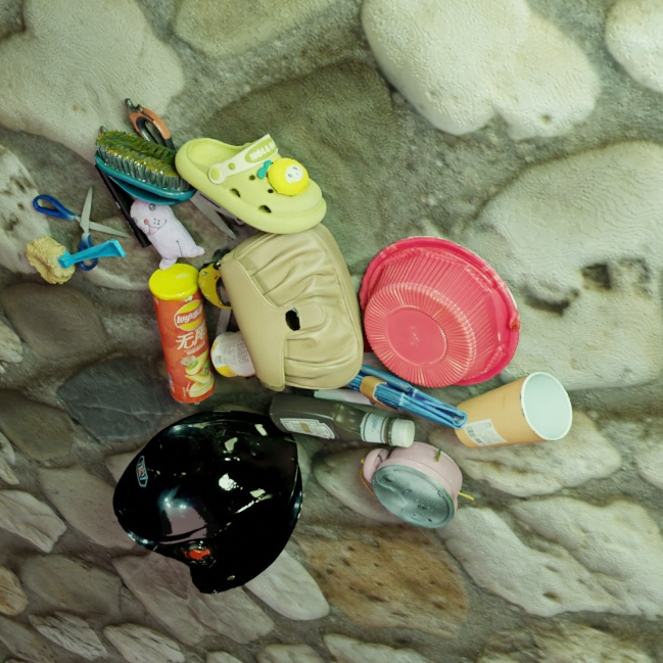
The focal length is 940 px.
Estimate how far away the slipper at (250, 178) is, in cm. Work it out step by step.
Edge pixels: (194, 139), (316, 226)
True size across the line of sight ≈ 16.9 cm
Size in pixels = √((316 - 194)² + (226 - 139)²) = 150 px
Depth = focal length · true size / size in pixels = 940 · 16.9 / 150 = 105.9 cm
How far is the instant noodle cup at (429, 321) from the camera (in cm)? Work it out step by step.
Edge pixels: (361, 311), (518, 311)
True size across the line of sight ≈ 17.7 cm
Size in pixels = 518 - 361 = 157 px
Depth = focal length · true size / size in pixels = 940 · 17.7 / 157 = 106.0 cm
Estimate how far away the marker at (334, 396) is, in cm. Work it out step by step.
Edge pixels: (295, 391), (372, 402)
True size across the line of sight ≈ 10.6 cm
Size in pixels = √((372 - 295)² + (402 - 391)²) = 78 px
Depth = focal length · true size / size in pixels = 940 · 10.6 / 78 = 127.7 cm
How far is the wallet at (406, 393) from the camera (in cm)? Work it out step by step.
Edge pixels: (356, 375), (462, 427)
True size across the line of sight ≈ 14.2 cm
Size in pixels = √((462 - 356)² + (427 - 375)²) = 118 px
Depth = focal length · true size / size in pixels = 940 · 14.2 / 118 = 113.1 cm
